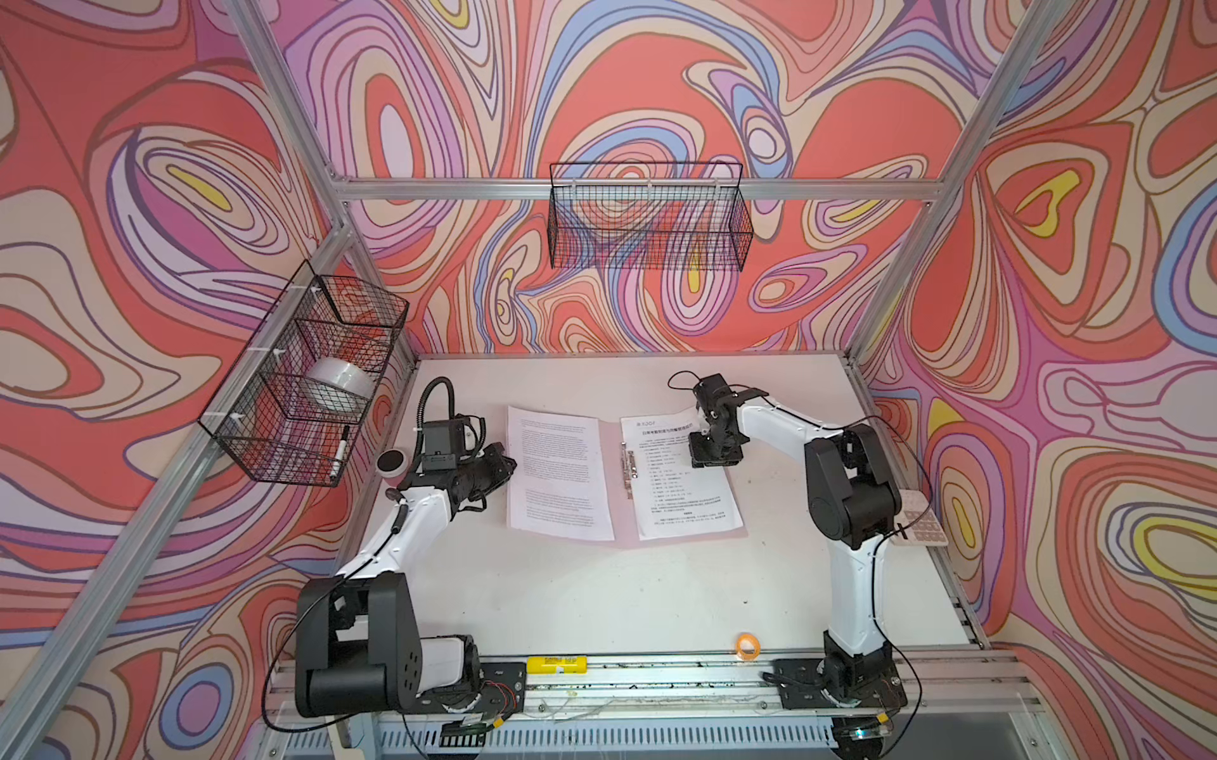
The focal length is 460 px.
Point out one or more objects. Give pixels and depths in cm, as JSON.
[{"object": "white tape roll in basket", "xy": [342, 385], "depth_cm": 73.9}, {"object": "orange tape ring", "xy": [744, 638], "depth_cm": 79.2}]
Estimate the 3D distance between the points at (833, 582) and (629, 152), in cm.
82.7
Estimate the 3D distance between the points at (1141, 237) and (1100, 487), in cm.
33.1
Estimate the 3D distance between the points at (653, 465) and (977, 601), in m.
0.651
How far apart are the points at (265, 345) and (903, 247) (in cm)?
125.8
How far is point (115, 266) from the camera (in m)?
0.525
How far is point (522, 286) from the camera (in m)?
1.124
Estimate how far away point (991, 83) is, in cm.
79.9
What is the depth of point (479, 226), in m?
1.005
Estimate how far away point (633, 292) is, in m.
1.149
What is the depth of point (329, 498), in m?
0.910
